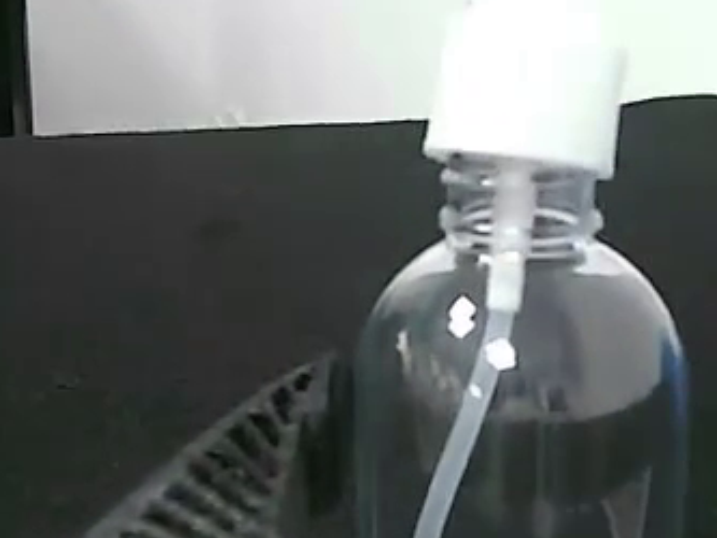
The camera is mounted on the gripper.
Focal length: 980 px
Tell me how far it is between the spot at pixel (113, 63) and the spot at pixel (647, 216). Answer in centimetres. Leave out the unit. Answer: 144.6
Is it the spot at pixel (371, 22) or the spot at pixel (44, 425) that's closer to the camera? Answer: spot at pixel (44, 425)
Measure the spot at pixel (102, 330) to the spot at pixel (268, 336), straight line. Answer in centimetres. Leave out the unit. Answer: 4.6
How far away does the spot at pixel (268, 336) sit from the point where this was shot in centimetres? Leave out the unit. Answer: 28.3
